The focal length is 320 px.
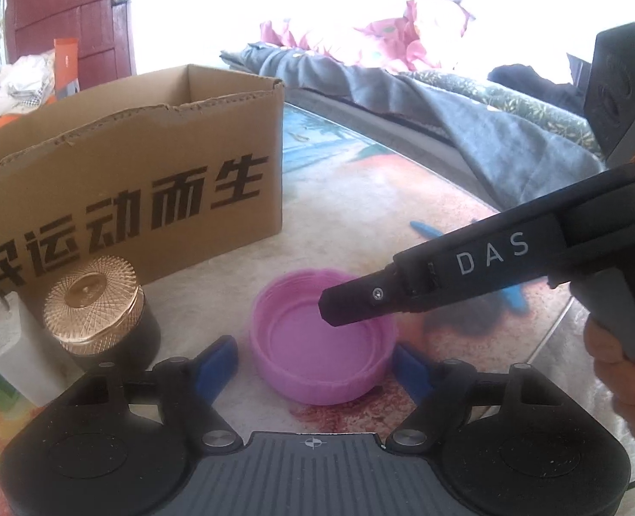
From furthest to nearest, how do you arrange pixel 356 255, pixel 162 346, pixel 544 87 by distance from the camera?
pixel 544 87 → pixel 356 255 → pixel 162 346

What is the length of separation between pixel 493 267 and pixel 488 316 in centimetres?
13.3

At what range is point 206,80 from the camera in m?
0.257

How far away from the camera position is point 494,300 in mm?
197

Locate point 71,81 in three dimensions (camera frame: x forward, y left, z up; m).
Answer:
(0.911, 1.036, 0.762)

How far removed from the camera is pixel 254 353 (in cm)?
13.7

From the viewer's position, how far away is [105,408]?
59mm

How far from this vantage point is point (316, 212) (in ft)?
0.861

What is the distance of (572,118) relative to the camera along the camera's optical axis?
12.30 inches

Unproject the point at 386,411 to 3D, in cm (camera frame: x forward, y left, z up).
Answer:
(13.7, -3.3, -7.2)

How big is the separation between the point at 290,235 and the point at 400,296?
0.472 feet

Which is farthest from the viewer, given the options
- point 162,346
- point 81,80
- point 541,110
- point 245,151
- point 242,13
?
point 242,13

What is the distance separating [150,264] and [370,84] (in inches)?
19.35

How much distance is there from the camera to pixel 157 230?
17.2 centimetres

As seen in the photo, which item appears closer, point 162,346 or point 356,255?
point 162,346

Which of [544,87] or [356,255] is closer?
[356,255]

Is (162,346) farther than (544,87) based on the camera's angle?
No

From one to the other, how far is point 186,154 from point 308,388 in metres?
0.131

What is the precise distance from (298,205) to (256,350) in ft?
0.525

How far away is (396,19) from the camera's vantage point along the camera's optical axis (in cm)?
99.4

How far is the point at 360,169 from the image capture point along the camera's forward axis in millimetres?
334

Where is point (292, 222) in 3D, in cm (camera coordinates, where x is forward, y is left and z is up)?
(25.0, 1.9, 2.7)

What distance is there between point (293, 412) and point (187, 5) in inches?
83.13
